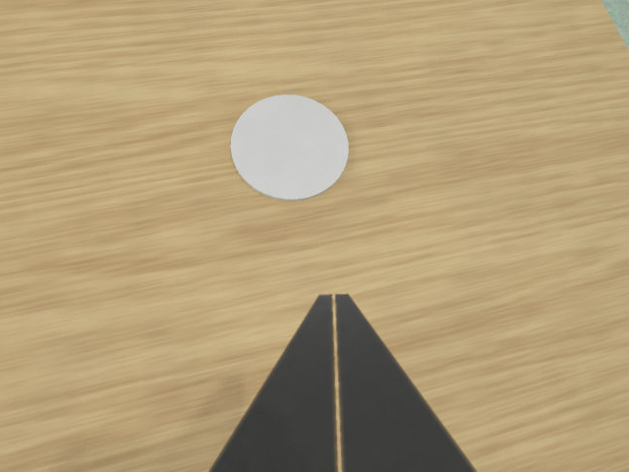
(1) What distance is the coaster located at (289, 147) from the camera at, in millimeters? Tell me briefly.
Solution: Along the camera's viewing axis, the coaster located at (289, 147) is 324 mm out.
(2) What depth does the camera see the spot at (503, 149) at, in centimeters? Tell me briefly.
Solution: From where the picture was taken, the spot at (503, 149) is about 34.8 cm away.
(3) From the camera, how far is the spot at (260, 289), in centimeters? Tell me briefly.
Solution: The spot at (260, 289) has a depth from the camera of 29.3 cm.
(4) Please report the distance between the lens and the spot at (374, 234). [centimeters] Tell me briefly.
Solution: Seen from the camera, the spot at (374, 234) lies at a depth of 31.3 cm.
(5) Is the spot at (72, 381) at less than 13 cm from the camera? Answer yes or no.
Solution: no
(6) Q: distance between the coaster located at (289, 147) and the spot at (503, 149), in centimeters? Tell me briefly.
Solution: The distance separating the coaster located at (289, 147) and the spot at (503, 149) is roughly 18.2 cm.
